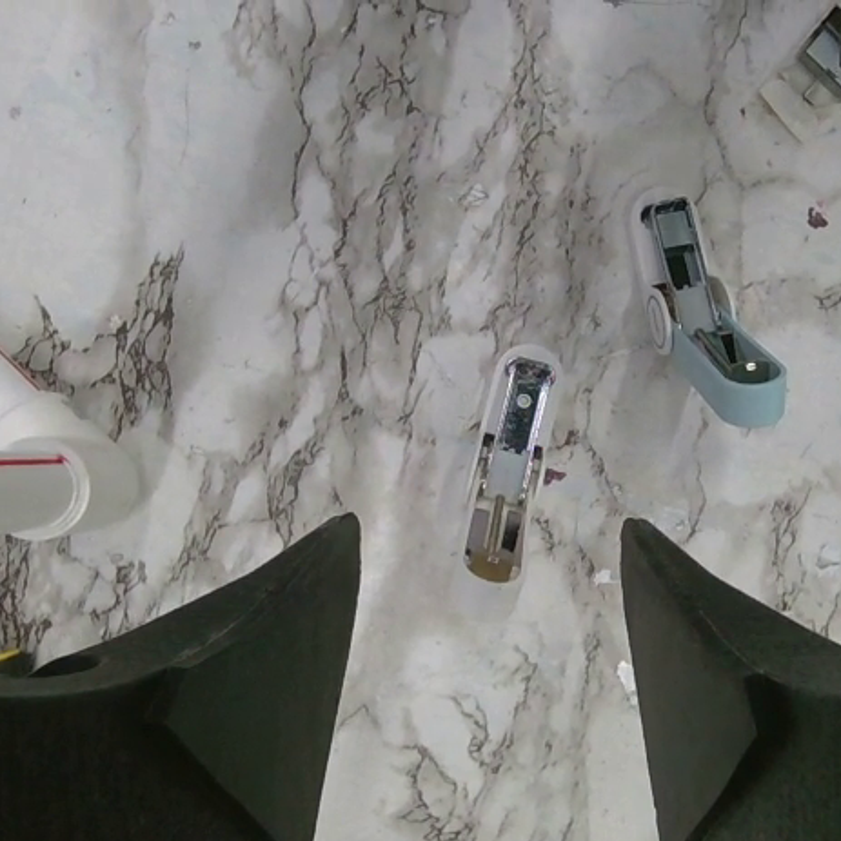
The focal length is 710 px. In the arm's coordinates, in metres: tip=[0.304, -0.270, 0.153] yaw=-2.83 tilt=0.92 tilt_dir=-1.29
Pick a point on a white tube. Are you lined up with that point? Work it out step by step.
White tube: at (15, 464)
Spot straight below the gripper: (489, 513)
Gap right in the picture ≈ -0.136 m
Gap up in the picture ≈ 0.017 m
Picture right, in the arm's axes = (cos(yaw), sin(yaw)) = (cos(-2.83), sin(-2.83)) = (-0.952, -0.307)
Picture up, in the arm's axes = (-sin(yaw), cos(yaw)) = (0.307, -0.952)
Move = gap right · picture right + gap up · picture up = -0.136 · (-0.952, -0.307) + 0.017 · (0.307, -0.952) = (0.135, 0.026) m
Target = tip + move = (0.304, -0.270) + (0.135, 0.026) = (0.439, -0.244) m
Length of the move = √(0.135² + 0.026²) = 0.137 m
Lined up (within 0.02 m)? 0.137 ≥ 0.02, so no
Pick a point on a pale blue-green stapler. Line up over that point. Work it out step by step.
Pale blue-green stapler: at (712, 324)
Spot straight below the gripper: (489, 513)
Gap right in the picture ≈ 0.085 m
Gap up in the picture ≈ 0.070 m
Picture right, in the arm's axes = (cos(yaw), sin(yaw)) = (cos(-2.83), sin(-2.83)) = (-0.952, -0.307)
Picture up, in the arm's axes = (-sin(yaw), cos(yaw)) = (0.307, -0.952)
Move = gap right · picture right + gap up · picture up = 0.085 · (-0.952, -0.307) + 0.070 · (0.307, -0.952) = (-0.059, -0.093) m
Target = tip + move = (0.304, -0.270) + (-0.059, -0.093) = (0.245, -0.363) m
Length of the move = √((-0.059)² + (-0.093)²) = 0.110 m
Lined up to begin with (within 0.02 m)? 0.110 ≥ 0.02, so no
